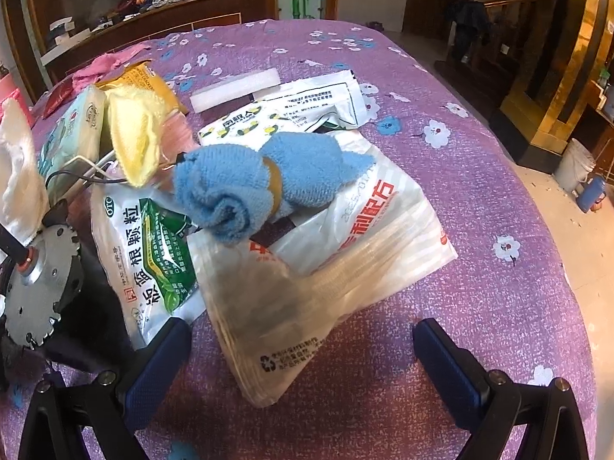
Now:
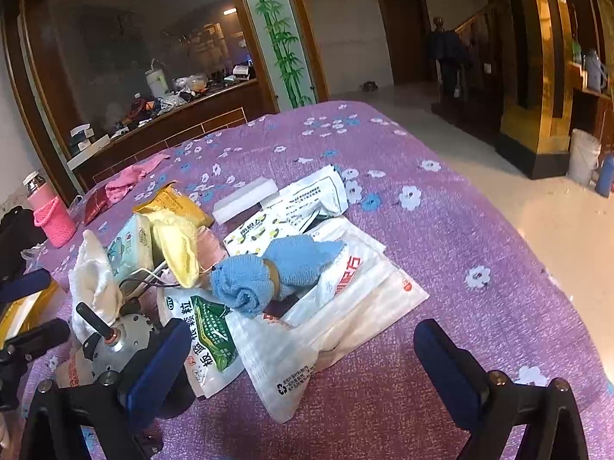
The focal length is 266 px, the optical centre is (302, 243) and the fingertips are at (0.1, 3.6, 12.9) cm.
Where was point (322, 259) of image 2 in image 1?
[345, 174]
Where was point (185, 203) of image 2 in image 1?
[157, 86]
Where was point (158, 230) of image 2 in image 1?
[113, 105]
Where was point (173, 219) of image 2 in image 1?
[137, 92]
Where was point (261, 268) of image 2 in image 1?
[259, 169]
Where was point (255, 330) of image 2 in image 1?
[235, 266]
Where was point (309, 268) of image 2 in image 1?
[327, 183]
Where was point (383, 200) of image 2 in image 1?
[404, 127]
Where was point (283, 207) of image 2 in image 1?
[282, 105]
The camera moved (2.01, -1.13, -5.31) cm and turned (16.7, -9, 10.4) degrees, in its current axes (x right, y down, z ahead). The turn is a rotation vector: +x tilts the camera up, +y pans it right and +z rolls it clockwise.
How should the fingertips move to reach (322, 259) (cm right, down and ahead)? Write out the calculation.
Same point in image 1: (345, 174)
Lens distortion: small
Without the rotation = (345, 174) rotated by (-16.7, 9, -10.4) degrees = (381, 241)
Shift in x = 381 - 322 = 59 px
Pixels from centre = 381 - 302 = 79 px
Depth = (focal length · move right - pixels from centre · move ahead) / shift = (266 · 2.01 - 79 · (-5.31)) / 59 = (534.66 - (-419.49)) / 59 = 954.15 / 59 = 16.2 cm
Right of the camera = (x - centre x) · depth / focal length = (322 - 302) · 16.2 / 266 = 1.2 cm
Down from the camera = (y - centre y) · depth / focal length = (259 - 243) · 16.2 / 266 = 1.0 cm
Offset = (right, down, depth) - fingertips = (1.2, 1.0, 16.2) - (0.1, 3.6, 12.9) = (1.1, -2.6, 3.3) cm
If I closed now, would that point be between the fingertips? no
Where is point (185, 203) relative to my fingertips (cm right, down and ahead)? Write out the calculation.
Same point in image 1: (157, 86)
Lens distortion: too large to triangulate
Depth by eye ≈ 26.7 cm
Right of the camera ≈ -12.8 cm
Down from the camera ≈ -4.3 cm
Offset = (right, down, depth) - fingertips = (-12.8, -4.3, 26.7) - (0.1, 3.6, 12.9) = (-12.9, -7.9, 13.8) cm
If I closed now, would that point be between the fingertips? no
